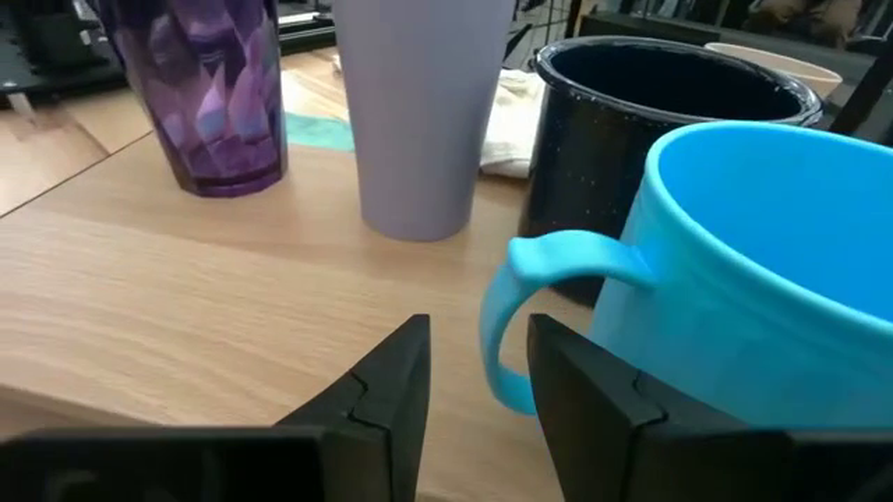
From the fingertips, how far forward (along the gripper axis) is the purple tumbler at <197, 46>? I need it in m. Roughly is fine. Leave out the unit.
0.12

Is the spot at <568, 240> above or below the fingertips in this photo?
above

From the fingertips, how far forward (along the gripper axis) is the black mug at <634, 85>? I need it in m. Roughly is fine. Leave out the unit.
0.14

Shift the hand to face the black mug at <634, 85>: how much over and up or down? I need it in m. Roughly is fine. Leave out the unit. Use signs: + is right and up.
(0.08, 0.06)

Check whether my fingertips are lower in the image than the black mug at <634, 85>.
yes

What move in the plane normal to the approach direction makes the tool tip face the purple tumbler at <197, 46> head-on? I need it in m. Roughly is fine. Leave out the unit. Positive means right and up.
(-0.12, 0.07)

